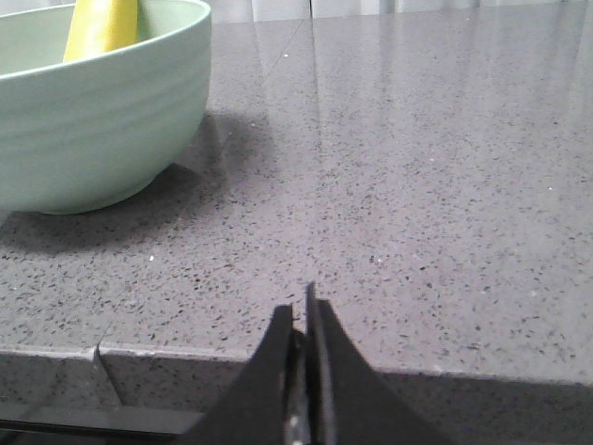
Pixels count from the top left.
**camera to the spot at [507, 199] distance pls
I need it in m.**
Roughly 0.254m

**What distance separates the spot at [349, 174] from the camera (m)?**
Roughly 0.295m

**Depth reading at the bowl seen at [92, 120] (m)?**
Roughly 0.213m

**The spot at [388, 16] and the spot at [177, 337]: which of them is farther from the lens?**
The spot at [388, 16]

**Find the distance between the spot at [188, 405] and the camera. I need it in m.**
Roughly 0.198m

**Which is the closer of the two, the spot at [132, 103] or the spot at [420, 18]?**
The spot at [132, 103]

